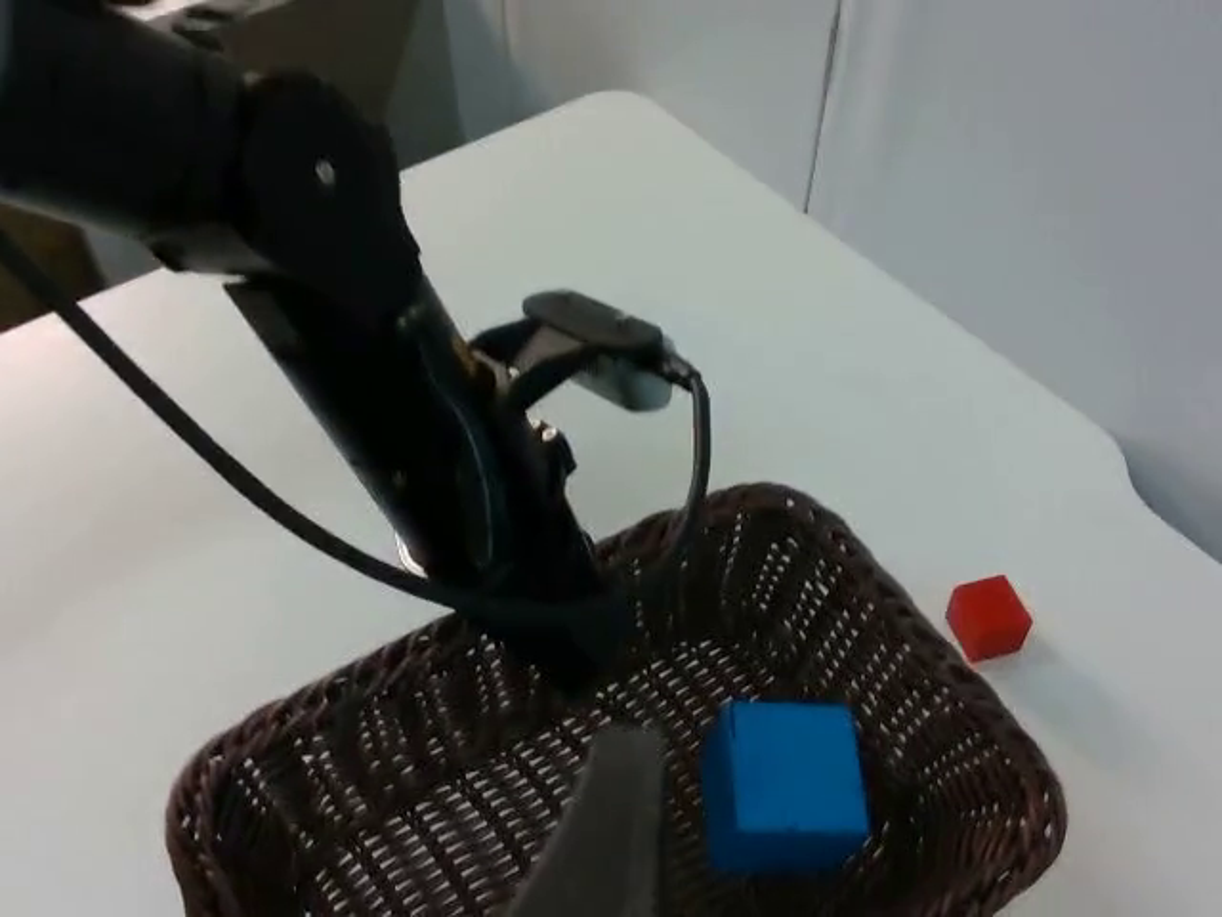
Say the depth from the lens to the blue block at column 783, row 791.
17.4 inches
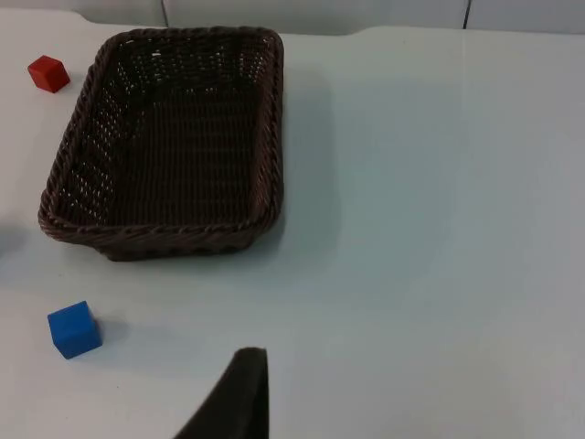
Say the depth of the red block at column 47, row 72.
25.1 inches
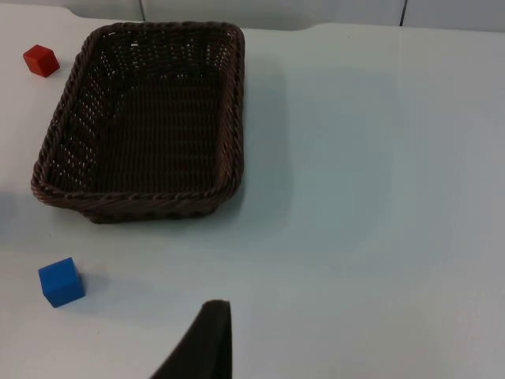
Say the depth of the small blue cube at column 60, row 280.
16.4 inches
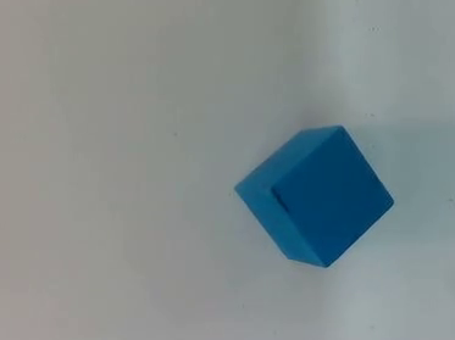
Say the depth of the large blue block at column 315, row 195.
13.8 inches
